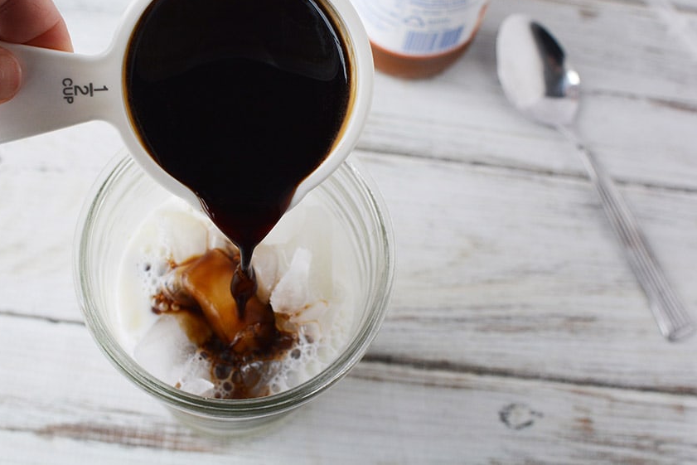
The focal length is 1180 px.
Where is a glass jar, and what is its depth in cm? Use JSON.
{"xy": [124, 220], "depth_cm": 40.1}
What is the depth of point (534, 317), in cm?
43.1
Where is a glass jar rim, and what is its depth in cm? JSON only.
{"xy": [231, 404], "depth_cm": 33.7}
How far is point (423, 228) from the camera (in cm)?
43.8
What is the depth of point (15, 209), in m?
0.430
